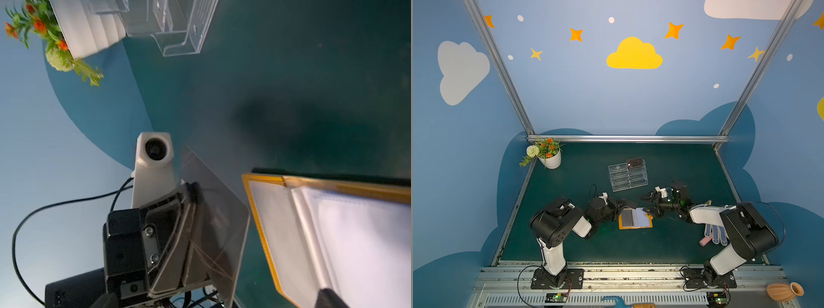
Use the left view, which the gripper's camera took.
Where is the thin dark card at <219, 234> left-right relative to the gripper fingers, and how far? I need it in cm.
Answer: right 0.8 centimeters
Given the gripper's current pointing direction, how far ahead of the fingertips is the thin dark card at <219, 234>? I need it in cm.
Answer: 4.7 centimeters
